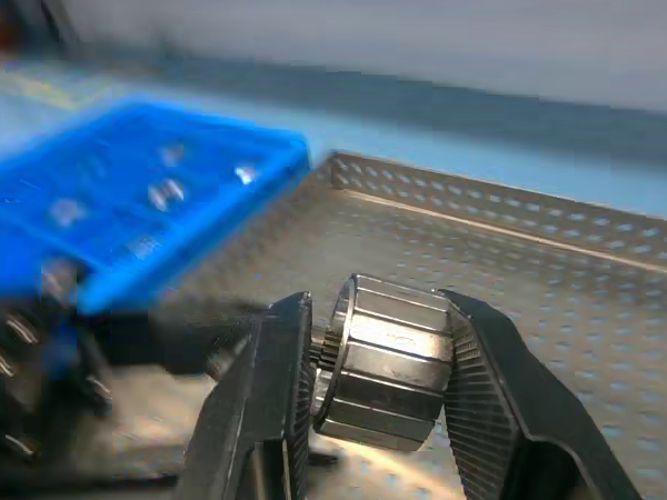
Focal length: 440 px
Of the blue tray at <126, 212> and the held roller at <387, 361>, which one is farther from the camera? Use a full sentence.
Comparing the held roller at <387, 361> with the blue tray at <126, 212>, the object at greater depth is the blue tray.
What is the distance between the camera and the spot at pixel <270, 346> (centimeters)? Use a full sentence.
In this image, the depth of the spot at pixel <270, 346> is roughly 7.2 cm.
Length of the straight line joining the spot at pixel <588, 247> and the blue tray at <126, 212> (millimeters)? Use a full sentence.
As the crow flies, the spot at pixel <588, 247> to the blue tray at <126, 212> is 367 mm.
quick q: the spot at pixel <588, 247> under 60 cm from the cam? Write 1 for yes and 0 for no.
1
